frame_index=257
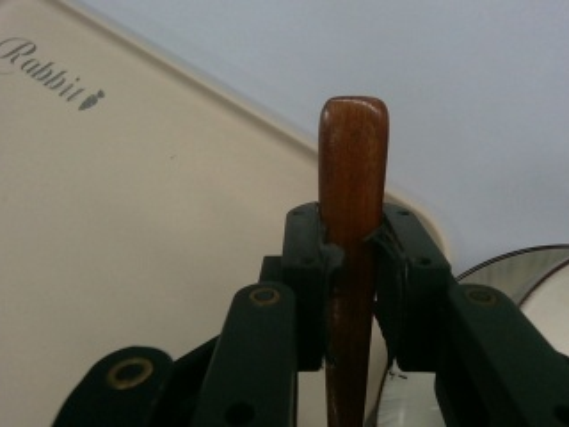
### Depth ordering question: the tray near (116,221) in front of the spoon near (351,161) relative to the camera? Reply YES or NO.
NO

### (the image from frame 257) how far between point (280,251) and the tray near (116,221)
107 millimetres

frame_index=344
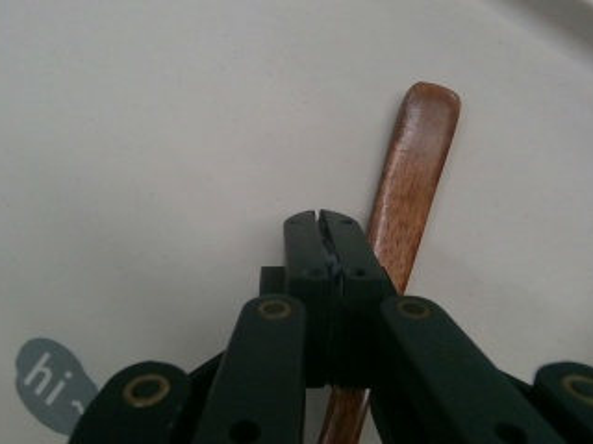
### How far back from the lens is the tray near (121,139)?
127 millimetres

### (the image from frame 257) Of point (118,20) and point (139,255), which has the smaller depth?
point (139,255)

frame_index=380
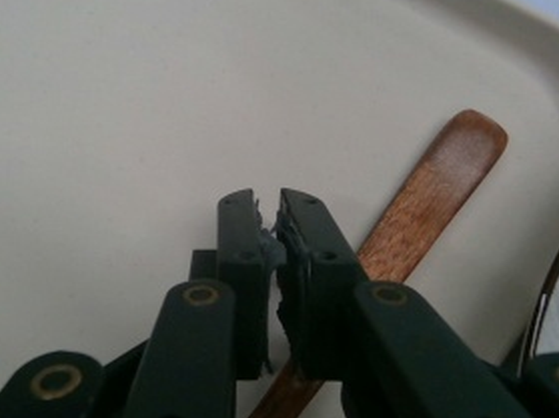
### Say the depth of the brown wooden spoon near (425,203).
120 millimetres

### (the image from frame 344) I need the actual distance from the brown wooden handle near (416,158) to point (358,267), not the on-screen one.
52 millimetres

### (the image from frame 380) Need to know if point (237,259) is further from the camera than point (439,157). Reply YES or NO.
NO

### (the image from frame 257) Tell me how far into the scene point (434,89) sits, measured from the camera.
228 millimetres

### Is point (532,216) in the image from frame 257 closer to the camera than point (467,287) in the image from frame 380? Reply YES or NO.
NO

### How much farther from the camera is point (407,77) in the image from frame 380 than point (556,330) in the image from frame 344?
29 millimetres

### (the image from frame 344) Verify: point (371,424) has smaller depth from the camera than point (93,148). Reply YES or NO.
YES

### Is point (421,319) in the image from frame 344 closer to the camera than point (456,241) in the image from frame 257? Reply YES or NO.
YES

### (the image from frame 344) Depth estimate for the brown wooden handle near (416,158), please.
117 millimetres

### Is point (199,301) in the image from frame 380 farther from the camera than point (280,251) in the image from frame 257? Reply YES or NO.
NO

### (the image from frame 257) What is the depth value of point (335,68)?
244 millimetres

